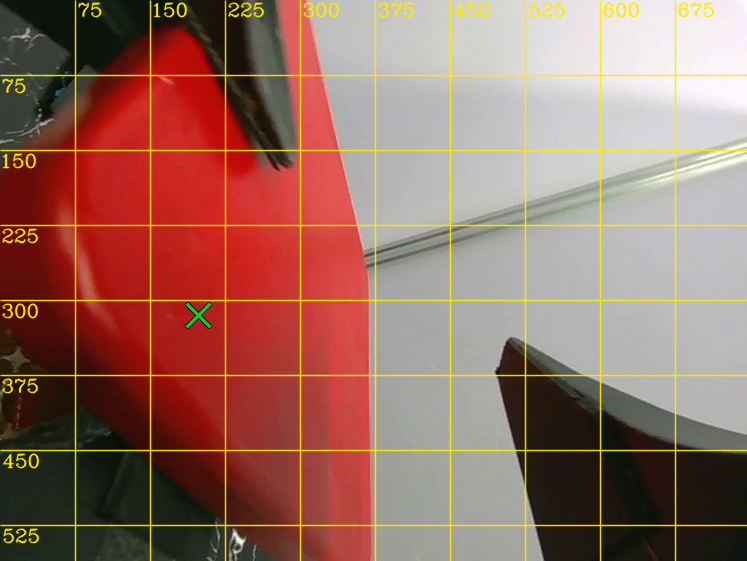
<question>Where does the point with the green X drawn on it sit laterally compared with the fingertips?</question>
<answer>left by 3.0 centimetres</answer>
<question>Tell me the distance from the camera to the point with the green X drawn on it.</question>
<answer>8.0 centimetres</answer>
